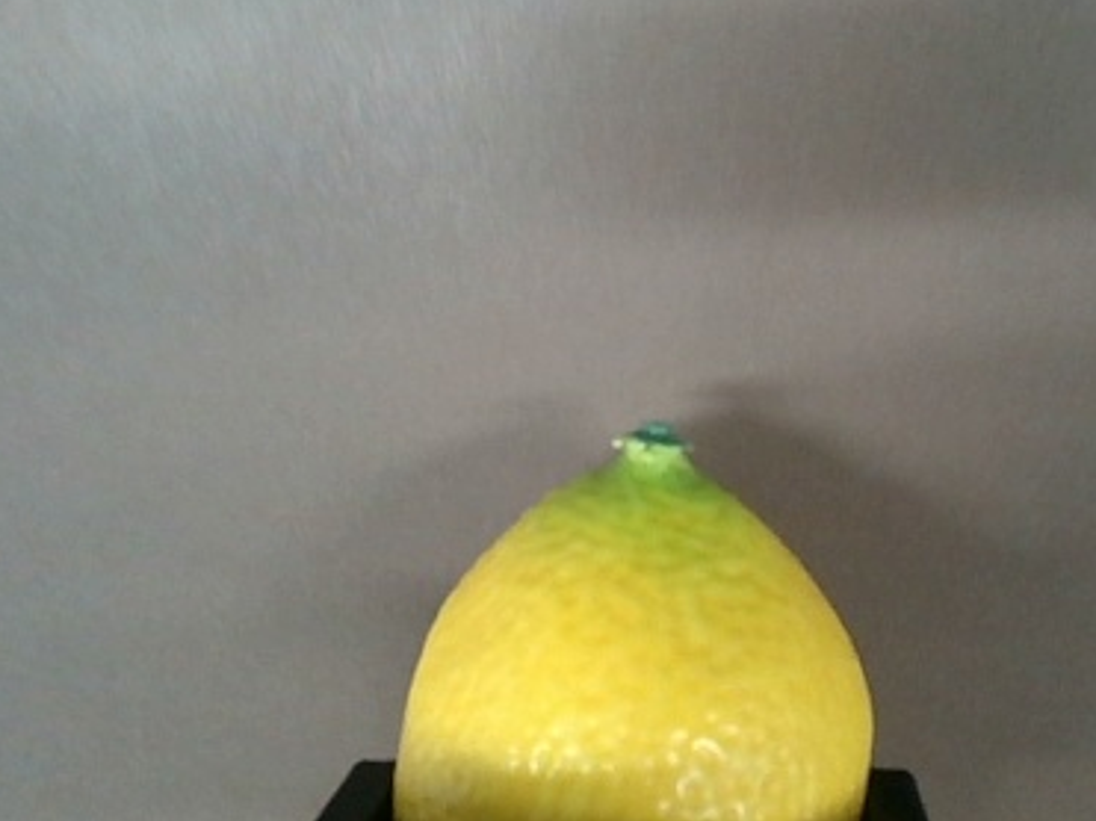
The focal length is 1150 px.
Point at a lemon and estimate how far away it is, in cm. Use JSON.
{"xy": [639, 733], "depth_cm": 12.6}
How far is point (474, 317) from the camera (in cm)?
17.9
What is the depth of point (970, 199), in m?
0.171
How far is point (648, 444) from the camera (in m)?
0.158
